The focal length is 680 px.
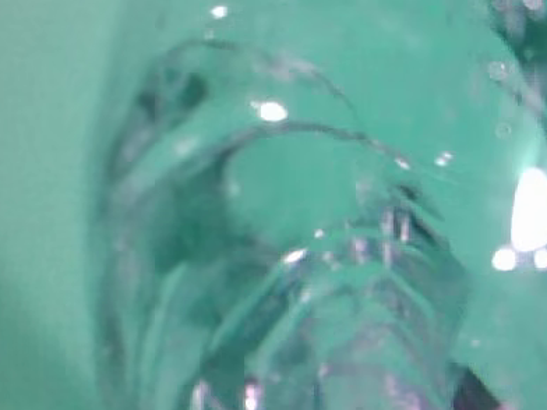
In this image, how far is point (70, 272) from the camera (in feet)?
0.671

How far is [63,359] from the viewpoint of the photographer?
0.194 m

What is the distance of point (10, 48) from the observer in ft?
0.743

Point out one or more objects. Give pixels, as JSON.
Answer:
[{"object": "bottle", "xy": [348, 314]}]

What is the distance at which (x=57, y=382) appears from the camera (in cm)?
19.1

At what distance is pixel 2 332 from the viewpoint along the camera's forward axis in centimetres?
18.8

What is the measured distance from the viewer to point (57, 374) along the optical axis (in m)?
0.191
